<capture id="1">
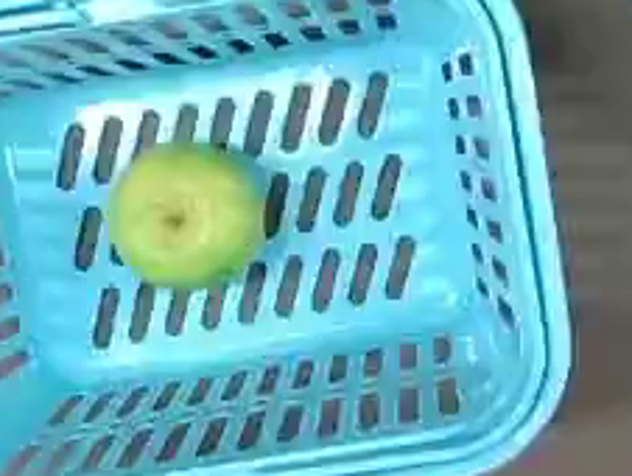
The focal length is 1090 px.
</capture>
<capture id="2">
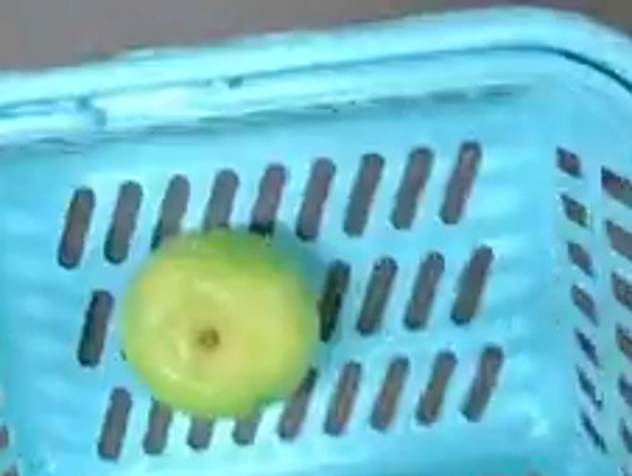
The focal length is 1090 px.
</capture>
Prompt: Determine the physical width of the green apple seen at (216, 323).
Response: around 0.079 m

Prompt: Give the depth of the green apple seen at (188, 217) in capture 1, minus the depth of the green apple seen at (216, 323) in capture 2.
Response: 0.127 m

